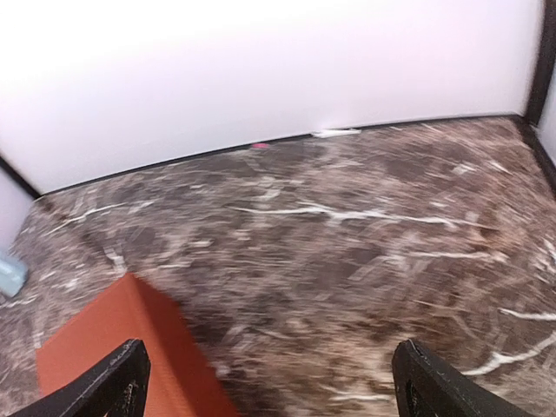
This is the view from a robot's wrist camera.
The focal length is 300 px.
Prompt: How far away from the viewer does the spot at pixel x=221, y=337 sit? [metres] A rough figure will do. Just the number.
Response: 0.29

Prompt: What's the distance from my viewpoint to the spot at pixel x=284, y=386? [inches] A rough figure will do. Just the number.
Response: 9

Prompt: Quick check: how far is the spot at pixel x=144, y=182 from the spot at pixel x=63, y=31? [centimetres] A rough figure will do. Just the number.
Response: 31

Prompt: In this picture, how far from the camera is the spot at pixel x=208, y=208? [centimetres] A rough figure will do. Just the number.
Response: 41

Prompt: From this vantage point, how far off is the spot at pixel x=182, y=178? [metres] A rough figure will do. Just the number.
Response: 0.47

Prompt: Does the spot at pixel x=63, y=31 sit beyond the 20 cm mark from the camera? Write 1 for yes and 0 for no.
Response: 1

